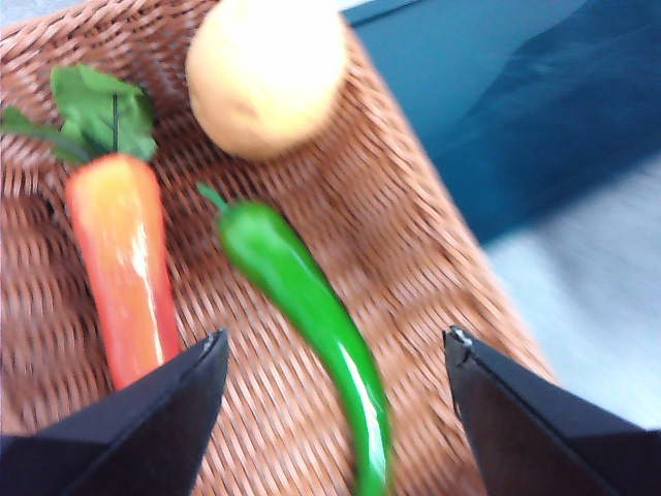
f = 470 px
From the camera's view, a person staring at the tan potato at (266, 73) hears 'look at the red-orange carrot at (120, 265)'. Which way do they turn, left or right?
Left
If a laser pointer's dot moved from the red-orange carrot at (120, 265) to the tan potato at (266, 73) on a screen displaying this picture, would it travel left or right?
Right
If y grows downward from the top of the photo, does the tan potato at (266, 73) have a smaller y than the red-orange carrot at (120, 265)?
Yes
If the photo is revealed on screen with a downward wipe, which of the tan potato at (266, 73) or the pepper at (311, 301) shows up first?
The tan potato
